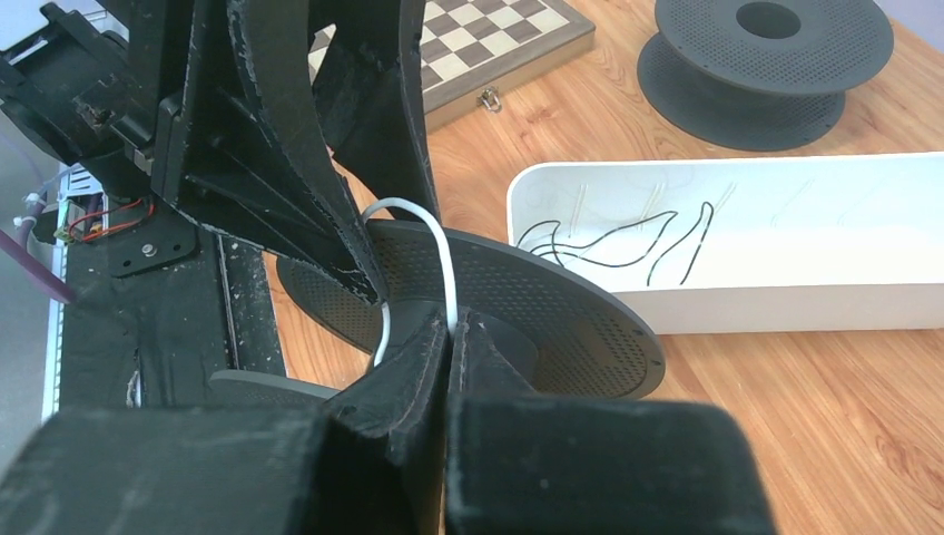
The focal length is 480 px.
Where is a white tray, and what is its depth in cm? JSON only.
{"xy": [820, 261], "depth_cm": 37.5}
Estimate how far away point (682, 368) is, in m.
0.34
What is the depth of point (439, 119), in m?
0.46
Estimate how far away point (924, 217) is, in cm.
36.2
